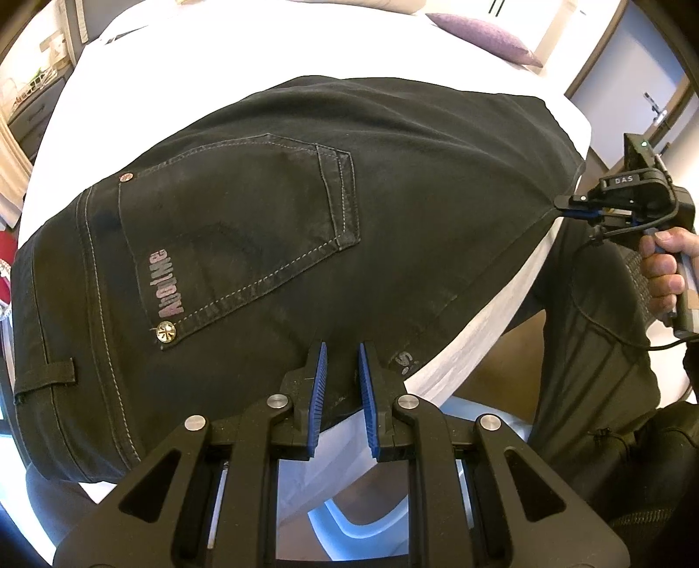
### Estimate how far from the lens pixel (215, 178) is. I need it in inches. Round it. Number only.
5

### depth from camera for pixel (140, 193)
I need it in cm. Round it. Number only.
12

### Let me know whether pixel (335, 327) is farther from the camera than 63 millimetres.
Yes

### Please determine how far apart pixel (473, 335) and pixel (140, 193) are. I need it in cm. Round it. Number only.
21

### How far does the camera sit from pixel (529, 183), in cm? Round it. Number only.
18

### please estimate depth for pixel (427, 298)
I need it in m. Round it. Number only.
0.14

